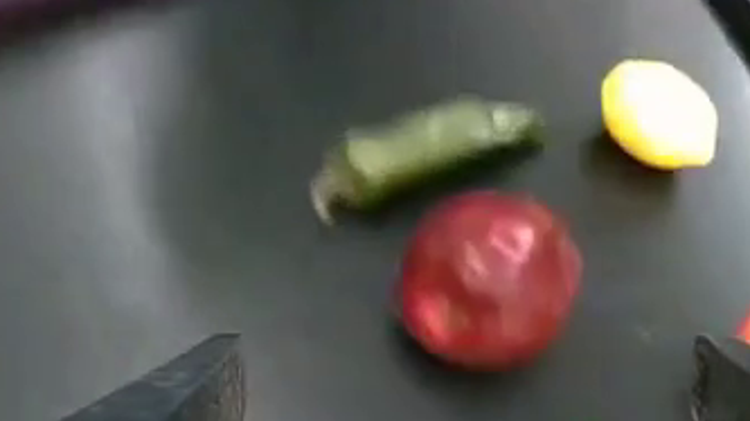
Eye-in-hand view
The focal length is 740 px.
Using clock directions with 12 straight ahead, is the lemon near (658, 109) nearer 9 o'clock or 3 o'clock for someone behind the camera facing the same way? 3 o'clock
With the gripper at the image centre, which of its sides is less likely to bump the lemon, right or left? left
